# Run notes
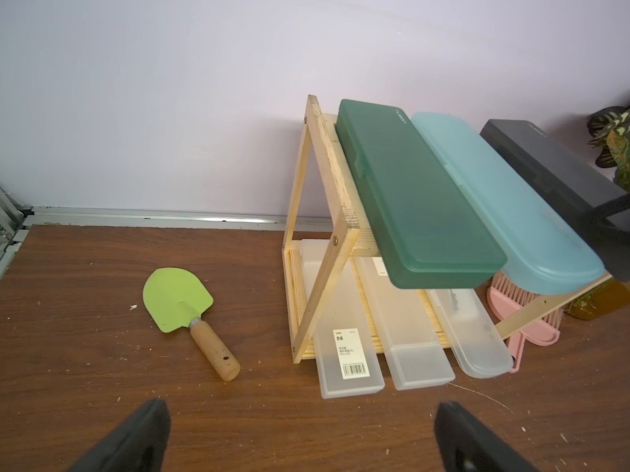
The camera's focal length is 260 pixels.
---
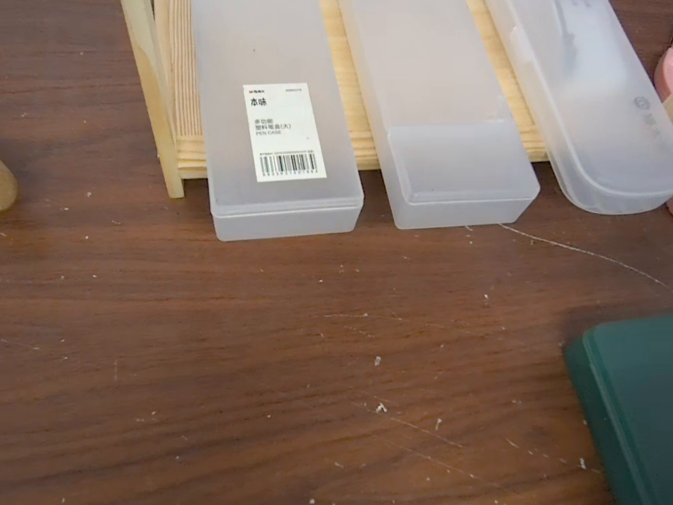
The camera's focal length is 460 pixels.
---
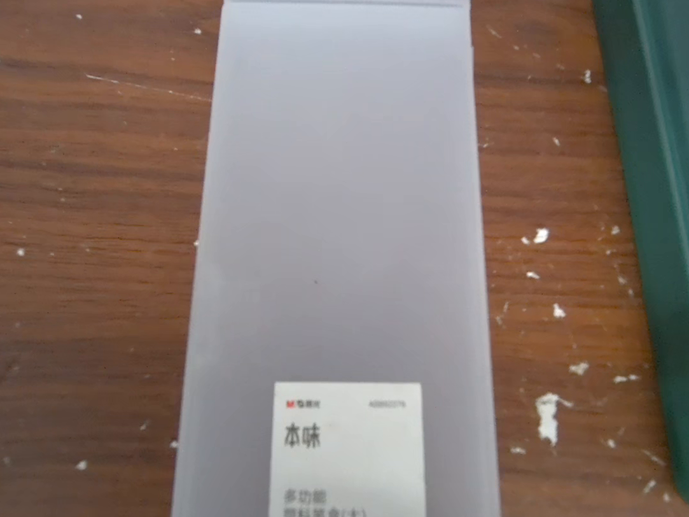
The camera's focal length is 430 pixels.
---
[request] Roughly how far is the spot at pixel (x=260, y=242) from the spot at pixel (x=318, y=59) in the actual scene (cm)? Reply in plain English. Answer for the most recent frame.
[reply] Straight-line distance, the spot at pixel (x=260, y=242) to the spot at pixel (x=318, y=59): 5.5 cm.
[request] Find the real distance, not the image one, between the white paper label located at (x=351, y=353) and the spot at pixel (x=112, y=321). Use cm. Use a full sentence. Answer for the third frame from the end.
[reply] The Euclidean distance from the white paper label located at (x=351, y=353) to the spot at pixel (x=112, y=321) measures 29.8 cm.
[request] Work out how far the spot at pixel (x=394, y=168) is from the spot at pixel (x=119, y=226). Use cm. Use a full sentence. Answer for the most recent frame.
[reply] The direct distance between the spot at pixel (x=394, y=168) and the spot at pixel (x=119, y=226) works out to 8.5 cm.
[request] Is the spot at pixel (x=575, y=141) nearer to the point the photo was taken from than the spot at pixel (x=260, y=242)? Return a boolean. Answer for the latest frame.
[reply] False
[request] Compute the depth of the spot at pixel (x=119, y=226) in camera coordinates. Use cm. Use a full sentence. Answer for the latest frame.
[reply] Relative to the camera, the spot at pixel (x=119, y=226) sits at a depth of 13.4 cm.
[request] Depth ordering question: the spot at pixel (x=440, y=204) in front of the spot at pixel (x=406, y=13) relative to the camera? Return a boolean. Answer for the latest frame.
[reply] True
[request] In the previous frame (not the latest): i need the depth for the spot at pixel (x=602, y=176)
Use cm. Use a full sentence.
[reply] The spot at pixel (x=602, y=176) appears at a camera distance of 27.0 cm.
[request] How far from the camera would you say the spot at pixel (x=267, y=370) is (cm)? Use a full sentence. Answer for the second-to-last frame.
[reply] The distance from the camera to the spot at pixel (x=267, y=370) comes out to 22.5 cm.
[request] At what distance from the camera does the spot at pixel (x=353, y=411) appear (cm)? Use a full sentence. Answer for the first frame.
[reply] From the lens, the spot at pixel (x=353, y=411) is about 31.3 cm away.
